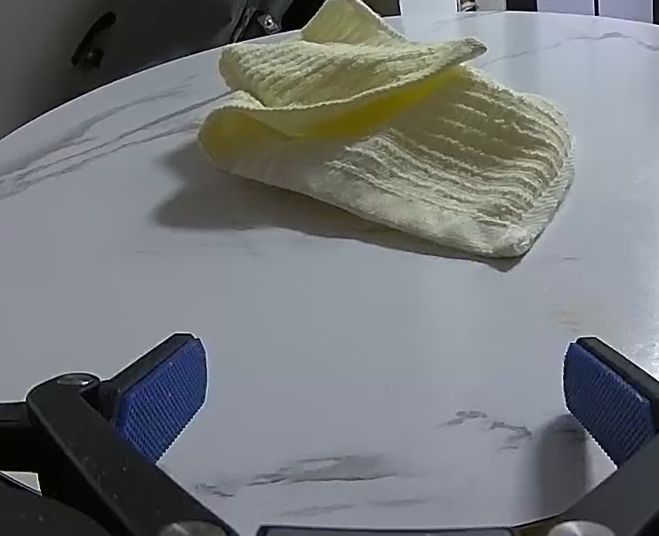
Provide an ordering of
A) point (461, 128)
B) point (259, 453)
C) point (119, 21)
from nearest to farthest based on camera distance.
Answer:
1. point (259, 453)
2. point (461, 128)
3. point (119, 21)

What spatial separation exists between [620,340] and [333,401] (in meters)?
0.084

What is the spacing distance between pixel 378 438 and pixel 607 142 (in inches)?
8.16

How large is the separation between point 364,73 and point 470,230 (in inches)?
4.04

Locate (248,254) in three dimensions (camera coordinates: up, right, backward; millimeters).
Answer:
(5, -31, -254)

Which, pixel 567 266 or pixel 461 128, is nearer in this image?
pixel 567 266

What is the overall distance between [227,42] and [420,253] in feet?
2.414

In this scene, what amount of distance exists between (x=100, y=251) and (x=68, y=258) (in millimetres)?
15

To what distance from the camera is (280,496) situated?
0.152m

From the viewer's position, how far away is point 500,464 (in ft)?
0.492

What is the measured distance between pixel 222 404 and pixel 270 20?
0.795 meters

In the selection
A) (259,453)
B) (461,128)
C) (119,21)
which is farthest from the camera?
(119,21)

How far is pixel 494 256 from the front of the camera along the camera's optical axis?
0.740 ft

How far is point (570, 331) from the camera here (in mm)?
186

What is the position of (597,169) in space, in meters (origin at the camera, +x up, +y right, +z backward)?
(0.042, 0.118, -0.273)

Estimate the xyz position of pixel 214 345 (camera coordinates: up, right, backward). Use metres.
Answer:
(-0.025, -0.037, -0.209)

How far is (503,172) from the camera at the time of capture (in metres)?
0.253

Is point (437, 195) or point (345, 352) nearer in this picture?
point (345, 352)

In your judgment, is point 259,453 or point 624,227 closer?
point 259,453

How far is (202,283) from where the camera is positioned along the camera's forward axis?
24.1 cm

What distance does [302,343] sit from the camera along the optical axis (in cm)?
20.2

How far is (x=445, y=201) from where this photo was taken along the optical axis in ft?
0.815

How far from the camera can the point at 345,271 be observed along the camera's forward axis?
23.4cm
